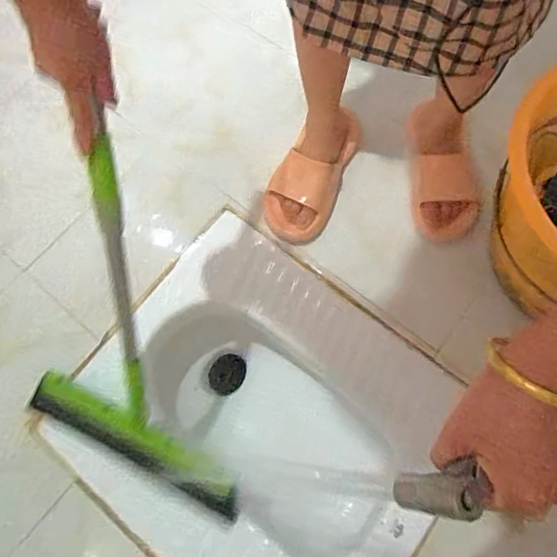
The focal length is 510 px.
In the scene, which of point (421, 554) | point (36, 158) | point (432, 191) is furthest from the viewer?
point (36, 158)

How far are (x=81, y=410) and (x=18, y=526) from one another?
15.0 cm

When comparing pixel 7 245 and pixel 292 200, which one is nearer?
pixel 292 200

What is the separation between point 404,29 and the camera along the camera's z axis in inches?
22.11

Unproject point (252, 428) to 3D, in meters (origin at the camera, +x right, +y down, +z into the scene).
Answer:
(-0.038, 0.247, 0.920)

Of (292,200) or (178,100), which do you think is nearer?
(292,200)

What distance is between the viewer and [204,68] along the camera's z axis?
0.927m

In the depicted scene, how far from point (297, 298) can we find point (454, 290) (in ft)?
0.813

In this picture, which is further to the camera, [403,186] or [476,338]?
[403,186]

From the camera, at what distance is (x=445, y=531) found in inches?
27.45

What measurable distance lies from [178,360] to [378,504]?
0.410 metres

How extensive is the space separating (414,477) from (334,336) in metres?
0.498

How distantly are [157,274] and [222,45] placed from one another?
0.453 metres

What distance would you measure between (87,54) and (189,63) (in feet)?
1.824

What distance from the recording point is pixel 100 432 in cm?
81.1

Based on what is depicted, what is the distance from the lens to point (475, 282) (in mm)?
774

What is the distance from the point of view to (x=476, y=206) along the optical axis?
2.536 ft

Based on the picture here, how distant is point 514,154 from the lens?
1.722 ft

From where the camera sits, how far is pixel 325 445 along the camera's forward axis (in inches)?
32.37

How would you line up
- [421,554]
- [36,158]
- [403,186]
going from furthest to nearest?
[36,158] > [403,186] > [421,554]

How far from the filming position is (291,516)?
807 millimetres

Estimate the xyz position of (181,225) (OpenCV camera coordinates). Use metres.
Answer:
(-0.156, -0.092, 0.862)

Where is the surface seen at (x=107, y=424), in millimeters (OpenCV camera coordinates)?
(-242, 204, 807)
